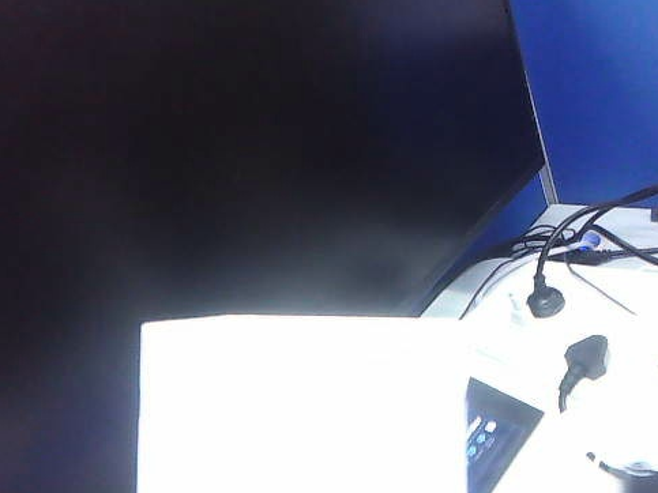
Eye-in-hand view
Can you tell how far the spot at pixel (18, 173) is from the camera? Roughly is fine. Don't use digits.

Thirty centimetres.

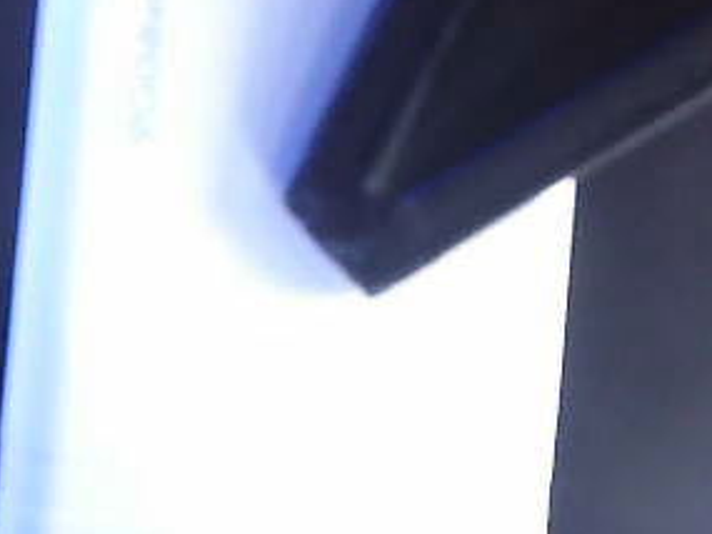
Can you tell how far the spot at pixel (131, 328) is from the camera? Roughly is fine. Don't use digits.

Nine centimetres.

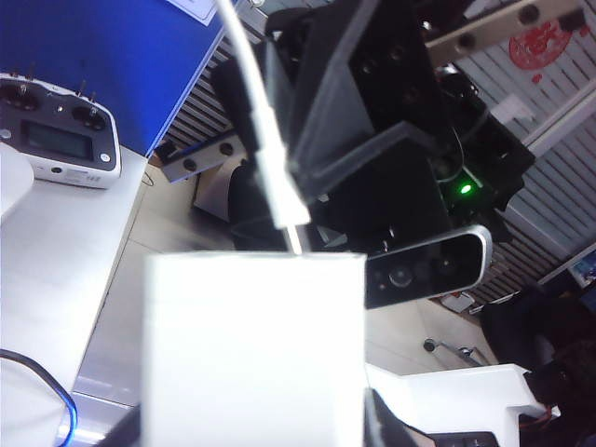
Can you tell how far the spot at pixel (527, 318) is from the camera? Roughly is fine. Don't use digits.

Two hundred ten centimetres.

